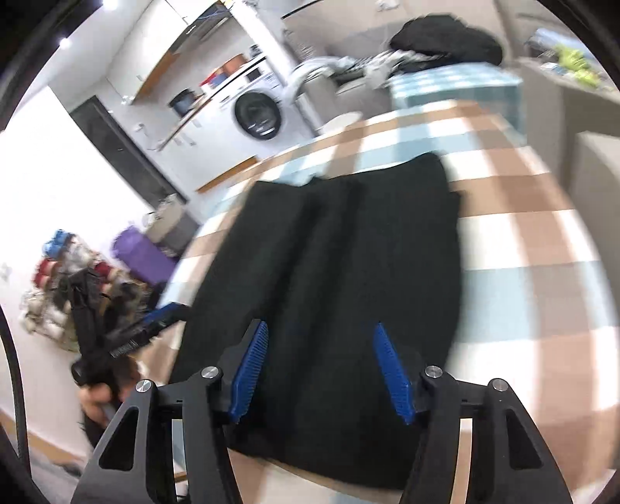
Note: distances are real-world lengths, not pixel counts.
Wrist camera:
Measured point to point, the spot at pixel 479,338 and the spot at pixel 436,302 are 2 inches apart.
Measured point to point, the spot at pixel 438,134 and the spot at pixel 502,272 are 12 inches apart.
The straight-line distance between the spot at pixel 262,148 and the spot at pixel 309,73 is 39 inches.
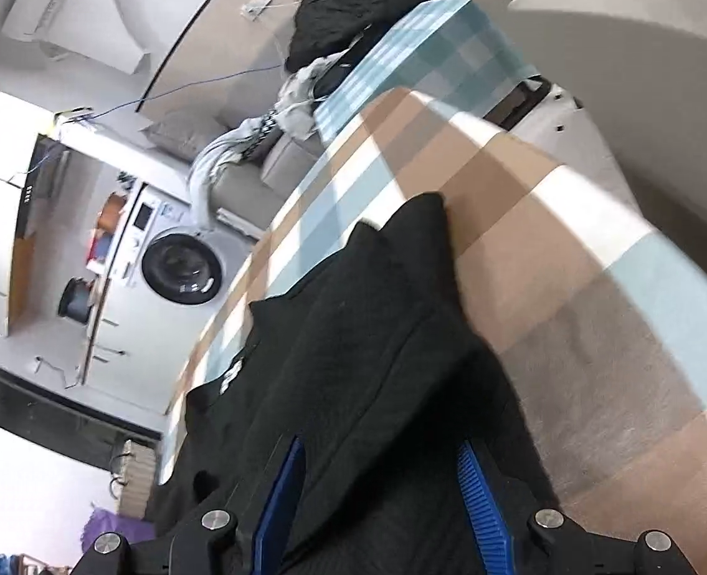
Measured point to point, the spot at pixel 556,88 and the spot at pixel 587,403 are 46 inches apart.
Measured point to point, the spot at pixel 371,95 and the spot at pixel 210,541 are 41 inches apart.
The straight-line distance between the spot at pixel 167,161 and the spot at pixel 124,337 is 52 inches.
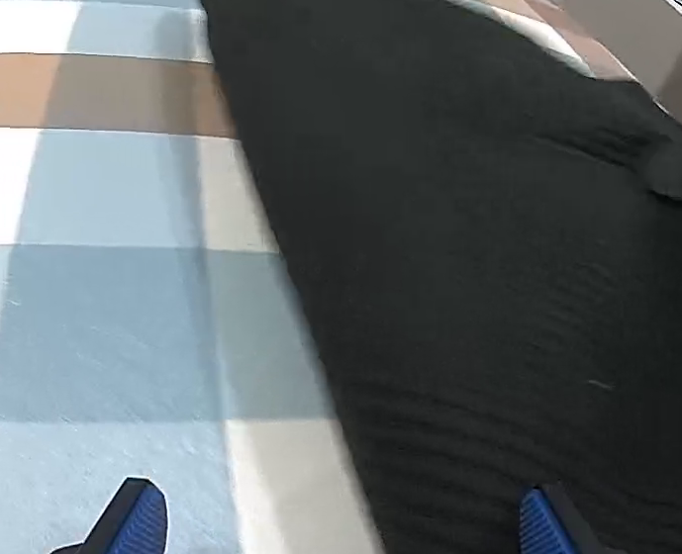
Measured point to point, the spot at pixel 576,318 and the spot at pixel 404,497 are 3 inches apart.
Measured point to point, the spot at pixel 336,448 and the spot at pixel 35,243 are 5 inches apart.
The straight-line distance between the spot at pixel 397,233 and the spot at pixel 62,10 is 10 inches.
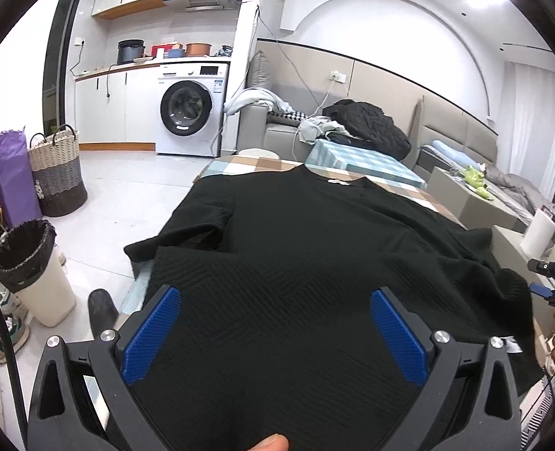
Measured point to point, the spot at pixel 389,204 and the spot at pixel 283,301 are 19 inches apart.
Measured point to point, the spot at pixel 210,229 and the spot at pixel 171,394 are 9 inches apart.
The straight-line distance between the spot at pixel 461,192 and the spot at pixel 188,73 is 85 inches.
